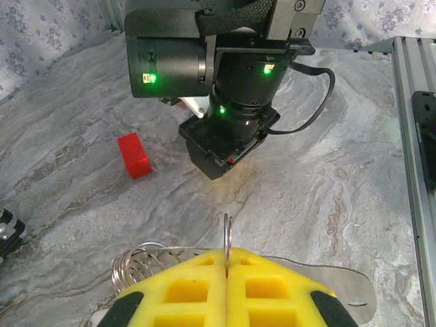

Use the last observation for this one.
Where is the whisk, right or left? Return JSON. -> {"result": "right"}
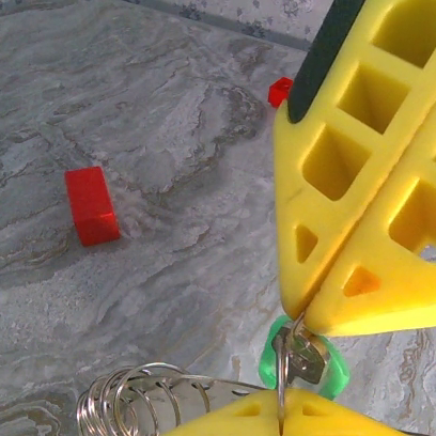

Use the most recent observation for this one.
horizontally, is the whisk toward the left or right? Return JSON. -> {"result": "left"}
